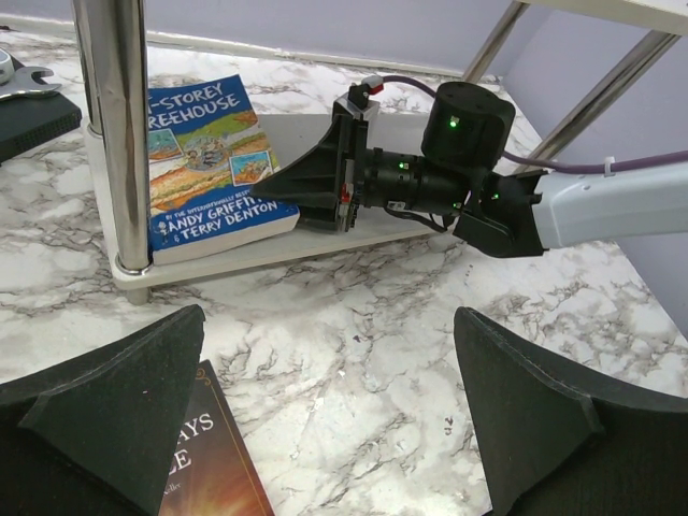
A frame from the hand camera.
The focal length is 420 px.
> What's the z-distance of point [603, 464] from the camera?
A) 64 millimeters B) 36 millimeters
A)
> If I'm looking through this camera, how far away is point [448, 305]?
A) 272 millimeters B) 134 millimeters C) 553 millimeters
C)
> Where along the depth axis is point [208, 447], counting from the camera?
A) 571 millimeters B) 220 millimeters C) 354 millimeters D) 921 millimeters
C)
